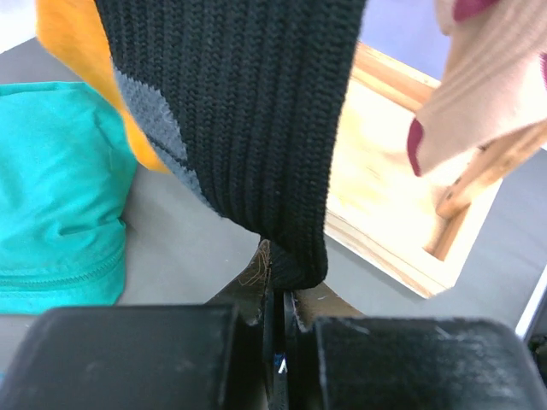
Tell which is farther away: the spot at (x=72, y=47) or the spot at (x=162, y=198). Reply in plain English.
Comparing the spot at (x=162, y=198) and the spot at (x=72, y=47), the more distant object is the spot at (x=162, y=198).

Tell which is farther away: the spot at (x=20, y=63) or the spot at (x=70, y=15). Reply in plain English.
Comparing the spot at (x=70, y=15) and the spot at (x=20, y=63), the more distant object is the spot at (x=20, y=63).

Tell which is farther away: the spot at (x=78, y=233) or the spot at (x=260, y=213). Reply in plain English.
Comparing the spot at (x=260, y=213) and the spot at (x=78, y=233), the more distant object is the spot at (x=78, y=233).

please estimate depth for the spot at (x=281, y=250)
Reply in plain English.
The spot at (x=281, y=250) is at a depth of 3.3 in.

